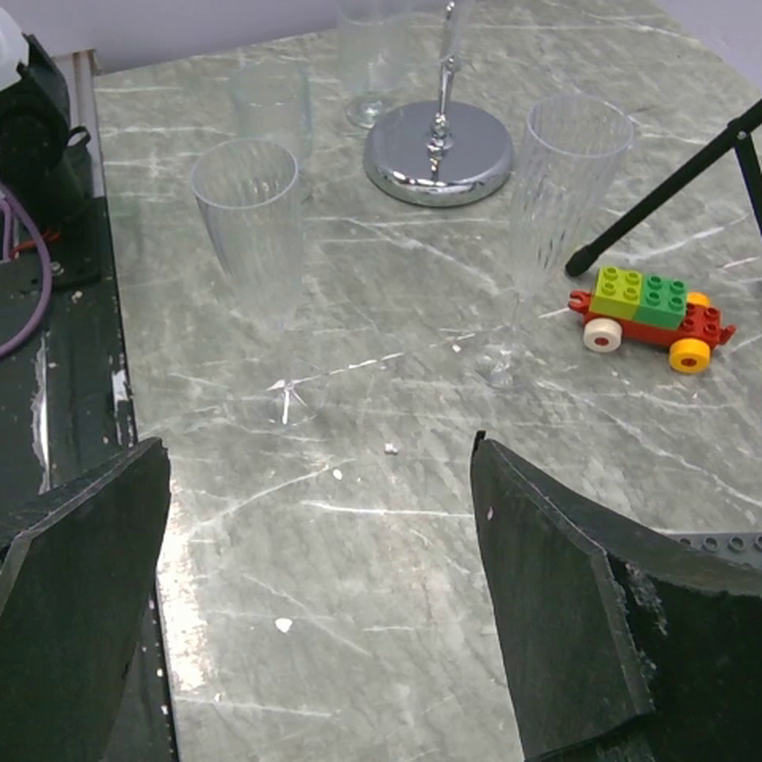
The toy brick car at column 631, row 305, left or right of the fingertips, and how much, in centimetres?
Best guess: 21.7 centimetres right.
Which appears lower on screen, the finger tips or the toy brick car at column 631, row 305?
The finger tips are lower in the frame.
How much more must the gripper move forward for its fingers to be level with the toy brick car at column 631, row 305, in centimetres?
The toy brick car at column 631, row 305 is 25.5 centimetres ahead.
